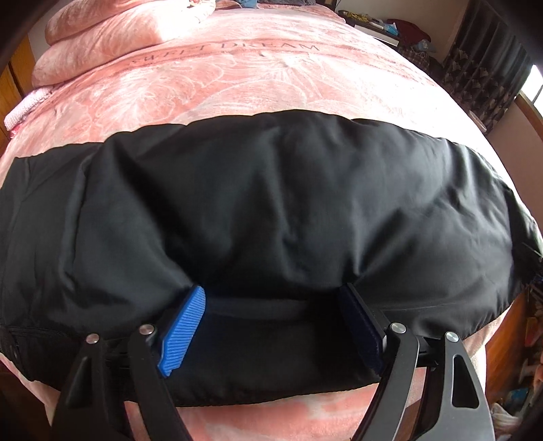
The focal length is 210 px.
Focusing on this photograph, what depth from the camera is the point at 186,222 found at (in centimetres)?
10.5

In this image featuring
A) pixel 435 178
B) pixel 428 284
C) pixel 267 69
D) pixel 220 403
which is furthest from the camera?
pixel 267 69

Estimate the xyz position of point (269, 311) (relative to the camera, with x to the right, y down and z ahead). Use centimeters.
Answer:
(-0.1, 4.6, 11.2)

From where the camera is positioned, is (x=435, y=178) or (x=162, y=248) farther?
(x=435, y=178)

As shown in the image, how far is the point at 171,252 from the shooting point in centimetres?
10.9

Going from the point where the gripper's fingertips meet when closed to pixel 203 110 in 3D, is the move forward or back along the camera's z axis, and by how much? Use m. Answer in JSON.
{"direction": "forward", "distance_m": 0.056}

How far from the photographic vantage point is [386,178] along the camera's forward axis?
119mm

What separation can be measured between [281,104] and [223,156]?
136 millimetres

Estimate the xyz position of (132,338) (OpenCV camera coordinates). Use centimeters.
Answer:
(-5.5, 4.3, 6.1)

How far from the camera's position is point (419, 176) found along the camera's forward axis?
0.410 ft

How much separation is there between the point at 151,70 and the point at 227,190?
34.0 centimetres

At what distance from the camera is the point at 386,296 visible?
0.364 ft

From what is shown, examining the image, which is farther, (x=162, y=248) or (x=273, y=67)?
(x=273, y=67)

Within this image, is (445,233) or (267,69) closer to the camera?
(445,233)

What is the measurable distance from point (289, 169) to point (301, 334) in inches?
3.60

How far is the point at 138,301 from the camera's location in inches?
3.73

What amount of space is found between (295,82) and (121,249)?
26.6 cm

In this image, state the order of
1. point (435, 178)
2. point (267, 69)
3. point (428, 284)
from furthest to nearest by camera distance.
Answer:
point (267, 69) > point (435, 178) > point (428, 284)

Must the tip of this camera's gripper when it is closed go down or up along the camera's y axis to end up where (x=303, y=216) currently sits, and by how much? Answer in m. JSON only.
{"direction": "up", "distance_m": 0.042}

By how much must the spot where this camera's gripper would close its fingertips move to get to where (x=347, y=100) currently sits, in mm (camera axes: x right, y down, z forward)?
(98, -200, 83)

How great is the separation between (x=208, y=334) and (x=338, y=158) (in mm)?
125

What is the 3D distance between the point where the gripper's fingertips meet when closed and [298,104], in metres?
0.19

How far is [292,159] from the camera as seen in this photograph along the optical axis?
0.11 metres

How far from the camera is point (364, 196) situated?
0.11m

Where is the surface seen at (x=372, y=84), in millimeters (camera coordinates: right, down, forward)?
(168, -242, 251)

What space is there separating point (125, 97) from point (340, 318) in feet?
1.18

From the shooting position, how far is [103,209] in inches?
3.83
